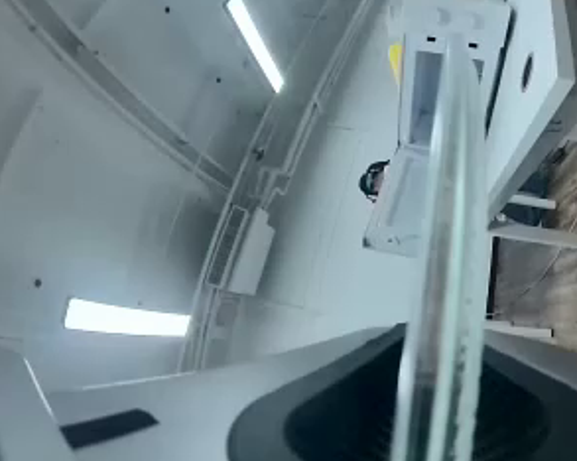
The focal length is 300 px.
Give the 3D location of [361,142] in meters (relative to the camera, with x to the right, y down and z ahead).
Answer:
(0.951, -1.215, 3.969)

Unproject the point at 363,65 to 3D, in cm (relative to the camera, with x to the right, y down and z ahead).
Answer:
(102.0, -261.9, 425.5)

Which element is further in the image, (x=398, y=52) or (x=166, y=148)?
(x=166, y=148)

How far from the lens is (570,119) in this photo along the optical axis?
0.247 metres

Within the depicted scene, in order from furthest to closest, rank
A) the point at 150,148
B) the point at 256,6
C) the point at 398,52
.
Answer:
the point at 256,6
the point at 150,148
the point at 398,52

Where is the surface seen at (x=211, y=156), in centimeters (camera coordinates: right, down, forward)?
(-94.0, -84.7, 372.6)

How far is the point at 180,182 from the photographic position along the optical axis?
323.0 cm

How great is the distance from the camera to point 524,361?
65 mm

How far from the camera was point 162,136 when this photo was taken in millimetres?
2943

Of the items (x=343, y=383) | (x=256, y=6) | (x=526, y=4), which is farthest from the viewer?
(x=256, y=6)

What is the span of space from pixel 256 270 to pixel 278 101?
2.176m

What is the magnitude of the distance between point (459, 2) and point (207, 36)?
335.8cm

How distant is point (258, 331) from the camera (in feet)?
12.813

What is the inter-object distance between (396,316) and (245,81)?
11.355 feet

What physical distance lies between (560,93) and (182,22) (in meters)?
3.502

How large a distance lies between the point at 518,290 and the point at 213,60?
3.894 metres

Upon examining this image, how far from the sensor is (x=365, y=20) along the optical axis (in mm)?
4447

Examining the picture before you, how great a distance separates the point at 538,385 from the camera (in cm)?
5.3

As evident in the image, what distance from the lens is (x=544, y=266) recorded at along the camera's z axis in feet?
4.793

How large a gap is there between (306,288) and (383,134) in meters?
2.303

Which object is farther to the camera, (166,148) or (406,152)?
(166,148)

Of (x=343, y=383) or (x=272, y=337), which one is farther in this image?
(x=272, y=337)

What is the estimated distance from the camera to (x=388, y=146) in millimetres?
3815
